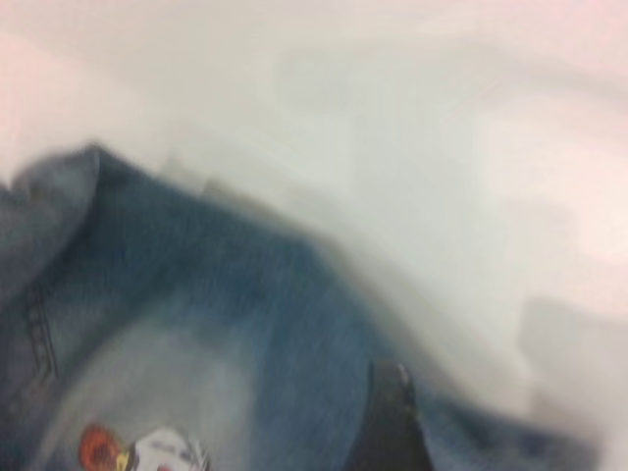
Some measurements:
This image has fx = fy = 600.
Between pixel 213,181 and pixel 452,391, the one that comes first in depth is pixel 452,391.
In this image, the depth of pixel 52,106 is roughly 366 mm.
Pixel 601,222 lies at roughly 224 mm from the camera.
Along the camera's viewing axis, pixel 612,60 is 228 mm out.
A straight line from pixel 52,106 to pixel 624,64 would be 308 mm long.
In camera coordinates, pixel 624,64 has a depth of 227 mm.
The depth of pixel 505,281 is 238 mm.
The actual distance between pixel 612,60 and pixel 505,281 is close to 93 mm.
